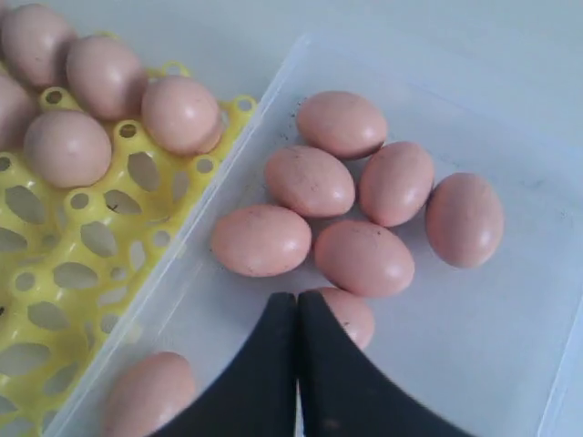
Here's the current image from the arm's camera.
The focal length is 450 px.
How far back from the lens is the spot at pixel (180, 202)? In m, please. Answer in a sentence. From the lens, the spot at pixel (180, 202) is about 0.256 m away.
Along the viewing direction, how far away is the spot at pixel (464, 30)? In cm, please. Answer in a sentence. Measured from the camera, the spot at pixel (464, 30) is 35.0 cm away.
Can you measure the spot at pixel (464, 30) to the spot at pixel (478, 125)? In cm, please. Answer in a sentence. The spot at pixel (464, 30) and the spot at pixel (478, 125) sit about 8.2 cm from each other.
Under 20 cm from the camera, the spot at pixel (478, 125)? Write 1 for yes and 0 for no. 0
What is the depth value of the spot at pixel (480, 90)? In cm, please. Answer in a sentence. Seen from the camera, the spot at pixel (480, 90) lies at a depth of 33.4 cm.
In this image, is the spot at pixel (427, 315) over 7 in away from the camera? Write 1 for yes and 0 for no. 1
